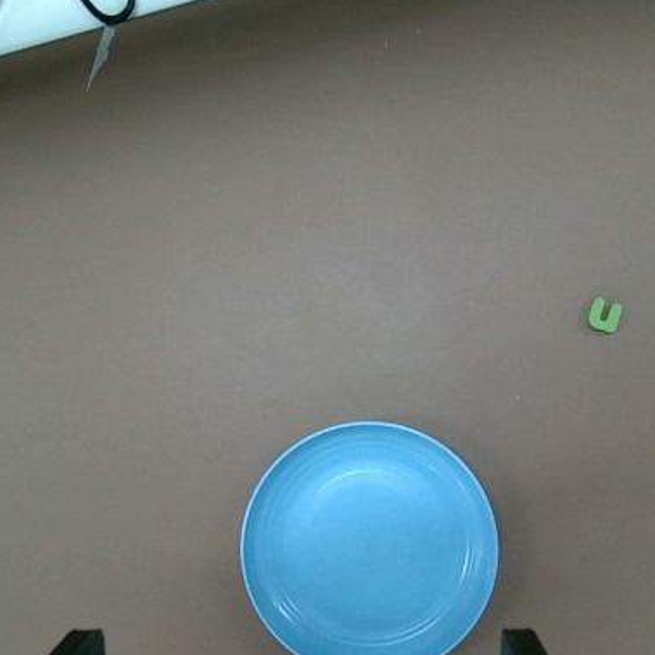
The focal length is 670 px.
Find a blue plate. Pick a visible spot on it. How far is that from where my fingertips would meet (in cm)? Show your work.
Where the fingertips would meet: pixel (305, 642), depth ≈ 16.4 cm
Blue plate: pixel (370, 545), depth ≈ 53.2 cm
Forward = object depth − fingertip depth = 53.2 − 16.4 = 36.8 cm
Right of the fingertips ≈ 2.9 cm
Down from the fingertips ≈ 6.1 cm
Distance = √(forward² + right² + down²) = √(36.8² + 2.9² + 6.1²) = 37.4 cm
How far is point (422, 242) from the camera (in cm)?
53.9
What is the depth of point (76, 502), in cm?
54.9
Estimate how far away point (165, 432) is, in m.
0.55
